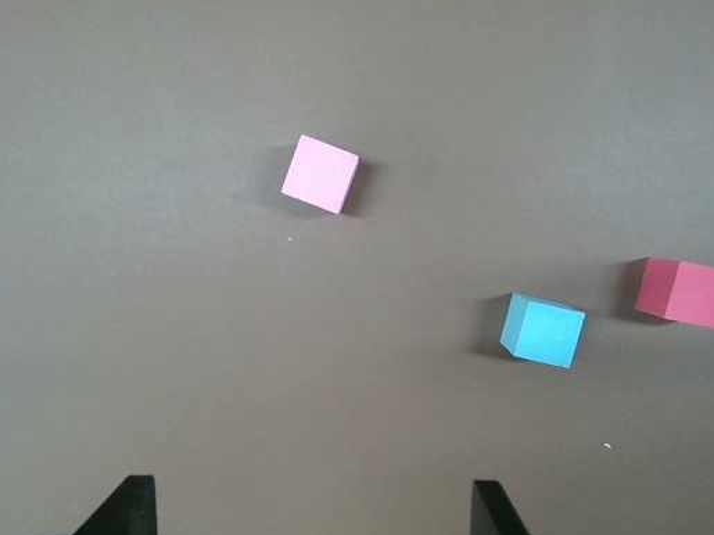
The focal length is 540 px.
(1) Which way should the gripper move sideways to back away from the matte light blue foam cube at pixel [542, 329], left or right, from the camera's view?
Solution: Left
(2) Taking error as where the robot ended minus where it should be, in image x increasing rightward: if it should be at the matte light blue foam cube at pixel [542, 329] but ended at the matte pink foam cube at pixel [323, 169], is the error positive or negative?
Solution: Negative
